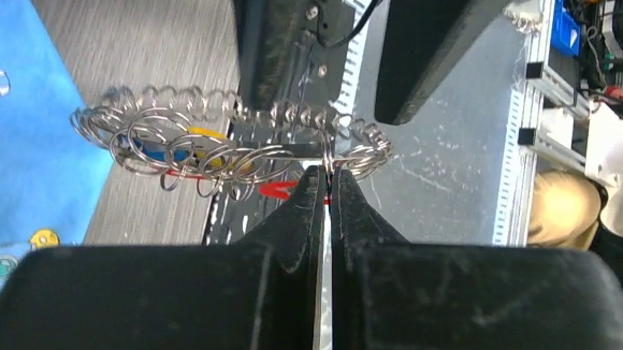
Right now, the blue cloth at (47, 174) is 19 cm from the gripper tips.
